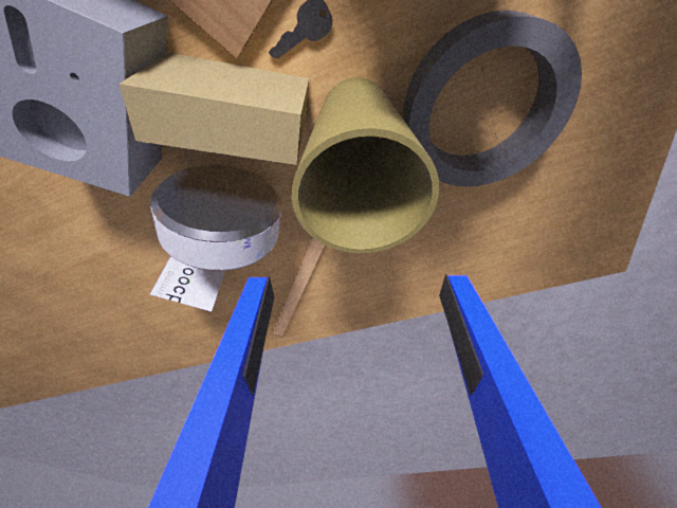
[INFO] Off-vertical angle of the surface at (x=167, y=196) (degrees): 0 deg
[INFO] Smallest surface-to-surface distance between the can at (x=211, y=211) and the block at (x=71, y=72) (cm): 1.2 cm
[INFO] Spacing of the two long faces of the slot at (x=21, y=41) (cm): 0.8 cm
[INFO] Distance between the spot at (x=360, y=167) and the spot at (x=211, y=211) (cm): 10.3 cm
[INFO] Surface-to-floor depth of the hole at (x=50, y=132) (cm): 1.4 cm
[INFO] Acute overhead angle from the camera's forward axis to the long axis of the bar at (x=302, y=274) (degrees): 21 deg
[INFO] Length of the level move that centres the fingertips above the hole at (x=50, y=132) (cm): 17.1 cm
